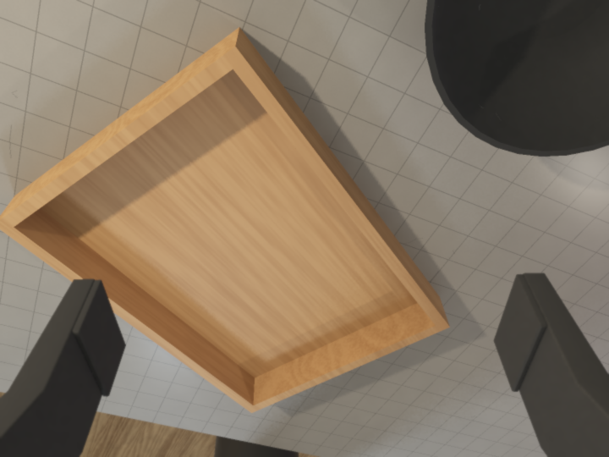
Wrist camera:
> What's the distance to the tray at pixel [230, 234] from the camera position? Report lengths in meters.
About 0.322 meters from the camera.
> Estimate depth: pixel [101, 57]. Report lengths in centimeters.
25.4 centimeters.
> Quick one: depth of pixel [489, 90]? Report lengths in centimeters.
It's roughly 25.1 centimeters from the lens.
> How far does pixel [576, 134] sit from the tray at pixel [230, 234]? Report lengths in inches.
7.9 inches
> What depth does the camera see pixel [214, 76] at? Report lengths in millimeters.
It's roughly 233 millimeters from the lens.
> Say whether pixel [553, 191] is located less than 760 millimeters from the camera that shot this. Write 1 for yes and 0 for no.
1
